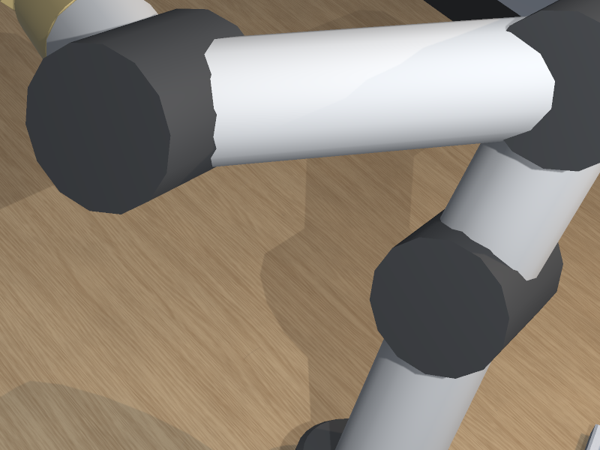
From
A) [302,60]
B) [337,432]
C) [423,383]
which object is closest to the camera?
[302,60]

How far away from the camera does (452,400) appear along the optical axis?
869 mm

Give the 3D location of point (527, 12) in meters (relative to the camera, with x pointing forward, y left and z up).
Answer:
(4.254, -0.686, 0.641)

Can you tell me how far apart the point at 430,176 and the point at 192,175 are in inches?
28.76

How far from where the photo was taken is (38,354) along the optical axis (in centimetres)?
98.4

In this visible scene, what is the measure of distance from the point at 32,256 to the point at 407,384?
354mm

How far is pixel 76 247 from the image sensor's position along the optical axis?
1111 millimetres

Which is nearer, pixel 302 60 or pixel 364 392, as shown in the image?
pixel 302 60

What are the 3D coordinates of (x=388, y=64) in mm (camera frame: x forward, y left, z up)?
(728, -46, 83)

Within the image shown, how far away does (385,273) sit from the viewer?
0.832 meters

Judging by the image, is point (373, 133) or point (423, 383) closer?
point (373, 133)

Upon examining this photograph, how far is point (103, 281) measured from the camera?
3.557ft

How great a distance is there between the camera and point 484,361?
818 mm

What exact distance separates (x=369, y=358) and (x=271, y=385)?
4.13 inches

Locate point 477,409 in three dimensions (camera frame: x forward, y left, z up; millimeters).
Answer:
(1102, -139, -144)

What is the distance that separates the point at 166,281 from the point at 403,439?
300mm

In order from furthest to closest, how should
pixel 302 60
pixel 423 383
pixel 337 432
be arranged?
1. pixel 337 432
2. pixel 423 383
3. pixel 302 60

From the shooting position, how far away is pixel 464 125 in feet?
2.450

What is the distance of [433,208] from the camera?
4.494ft

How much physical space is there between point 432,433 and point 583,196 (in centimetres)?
18.1

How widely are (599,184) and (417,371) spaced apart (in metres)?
0.745

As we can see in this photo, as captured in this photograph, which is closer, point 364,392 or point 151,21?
point 151,21

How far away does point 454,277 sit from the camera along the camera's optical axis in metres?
0.811
